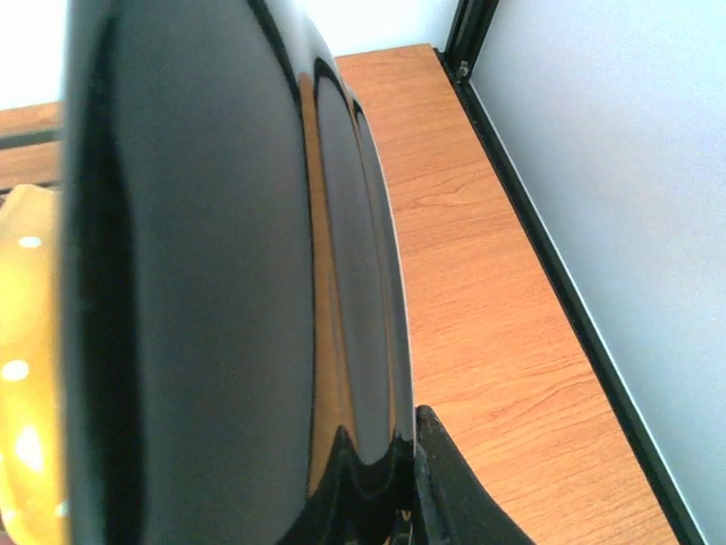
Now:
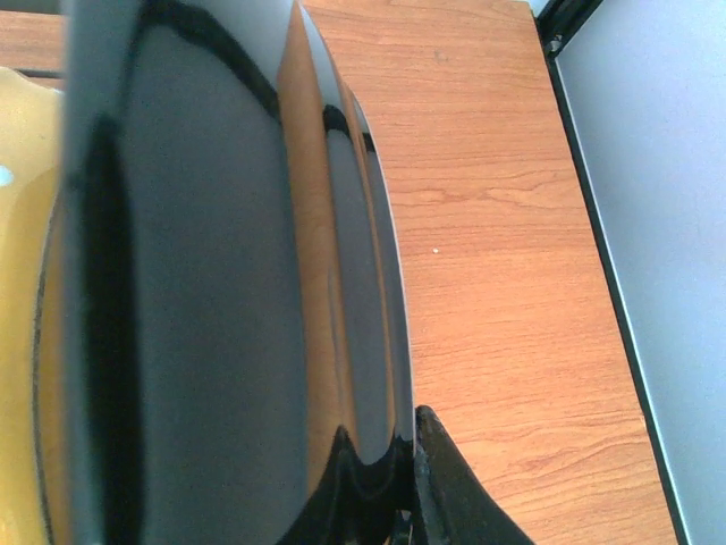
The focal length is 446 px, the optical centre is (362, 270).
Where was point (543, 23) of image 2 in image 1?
[448, 55]
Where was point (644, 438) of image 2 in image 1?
[591, 376]
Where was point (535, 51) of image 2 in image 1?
[442, 80]
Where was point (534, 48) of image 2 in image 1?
[441, 78]
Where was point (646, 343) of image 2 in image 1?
[591, 299]
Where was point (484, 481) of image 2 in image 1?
[454, 435]
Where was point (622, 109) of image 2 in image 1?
[524, 110]
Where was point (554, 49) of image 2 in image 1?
[465, 73]
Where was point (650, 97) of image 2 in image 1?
[540, 95]
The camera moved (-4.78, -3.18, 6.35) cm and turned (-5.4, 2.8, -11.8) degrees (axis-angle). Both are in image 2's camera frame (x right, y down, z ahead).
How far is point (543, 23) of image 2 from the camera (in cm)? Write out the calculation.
In image 1: (448, 55)
Lens distortion: small
With the camera's turn undone = (448, 55) rotated by (5.4, -2.8, 11.8) degrees = (477, 25)
Shift in x = 477 - 543 = -66 px
Pixels from centre = 477 - 362 = 115 px
Depth = (focal length * move right - pixels from centre * move ahead) / shift = (446 * (-4.78) - 115 * 6.35) / (-66) = (-2131.88 - 730.25) / (-66) = -2862.13 / (-66) = 43.4 cm
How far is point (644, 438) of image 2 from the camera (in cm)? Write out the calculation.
In image 1: (591, 376)
Lens distortion: small
With the camera's turn undone = (591, 376) rotated by (5.4, -2.8, 11.8) degrees = (539, 371)
Shift in x = 539 - 644 = -105 px
Pixels from centre = 539 - 362 = 177 px
Depth = (focal length * move right - pixels from centre * move ahead) / shift = (446 * (-4.78) - 177 * 6.35) / (-105) = (-2131.88 - 1123.95) / (-105) = -3255.83 / (-105) = 31.0 cm
